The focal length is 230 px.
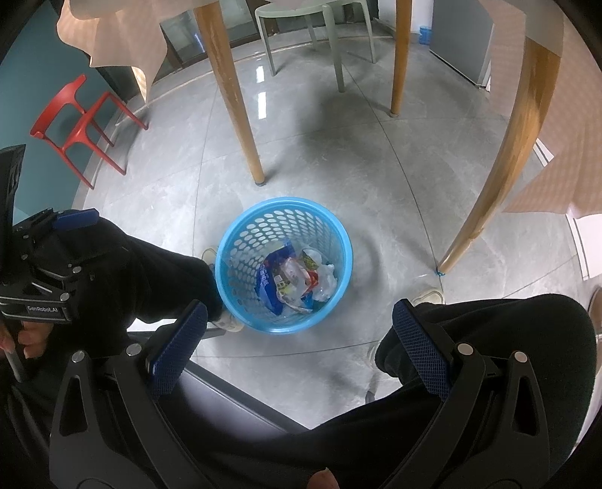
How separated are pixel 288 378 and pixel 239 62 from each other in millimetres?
1837

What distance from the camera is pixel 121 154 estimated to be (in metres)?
1.162

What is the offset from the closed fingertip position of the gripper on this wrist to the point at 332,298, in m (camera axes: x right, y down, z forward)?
(0.054, 0.066, 0.257)

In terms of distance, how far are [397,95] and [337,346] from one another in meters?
0.886

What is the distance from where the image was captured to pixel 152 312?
14.02 inches

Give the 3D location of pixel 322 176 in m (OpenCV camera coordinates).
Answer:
(0.075, -0.210, 0.773)

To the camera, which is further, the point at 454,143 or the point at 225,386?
the point at 454,143

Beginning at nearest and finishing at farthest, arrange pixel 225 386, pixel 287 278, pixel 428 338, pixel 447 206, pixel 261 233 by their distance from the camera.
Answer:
pixel 428 338
pixel 225 386
pixel 287 278
pixel 261 233
pixel 447 206

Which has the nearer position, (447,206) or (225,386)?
(225,386)

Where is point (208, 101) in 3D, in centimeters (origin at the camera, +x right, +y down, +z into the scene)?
(-53.9, -80.6, 111.7)

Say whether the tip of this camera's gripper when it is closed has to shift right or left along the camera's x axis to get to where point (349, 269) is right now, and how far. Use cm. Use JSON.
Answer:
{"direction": "right", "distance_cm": 8.6}

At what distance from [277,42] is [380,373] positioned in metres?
2.060

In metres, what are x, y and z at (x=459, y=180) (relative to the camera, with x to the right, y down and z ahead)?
(0.575, -0.208, 0.674)

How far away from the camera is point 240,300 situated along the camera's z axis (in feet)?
1.501

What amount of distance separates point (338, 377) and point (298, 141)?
826 mm

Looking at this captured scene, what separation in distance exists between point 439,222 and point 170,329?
753 millimetres

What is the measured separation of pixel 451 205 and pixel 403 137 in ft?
1.076

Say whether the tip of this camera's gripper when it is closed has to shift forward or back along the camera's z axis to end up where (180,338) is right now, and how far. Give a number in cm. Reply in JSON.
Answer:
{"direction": "back", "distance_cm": 4.8}

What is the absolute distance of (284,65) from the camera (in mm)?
1124

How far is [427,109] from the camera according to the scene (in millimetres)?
815

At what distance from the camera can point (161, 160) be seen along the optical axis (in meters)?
1.002

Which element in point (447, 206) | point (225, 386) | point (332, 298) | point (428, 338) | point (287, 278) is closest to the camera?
point (428, 338)

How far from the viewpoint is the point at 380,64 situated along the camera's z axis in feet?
3.265

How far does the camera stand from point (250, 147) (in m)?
0.605

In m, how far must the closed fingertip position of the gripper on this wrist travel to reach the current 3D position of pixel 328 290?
0.374

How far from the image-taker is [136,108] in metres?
1.402

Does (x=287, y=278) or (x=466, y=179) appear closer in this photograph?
(x=287, y=278)
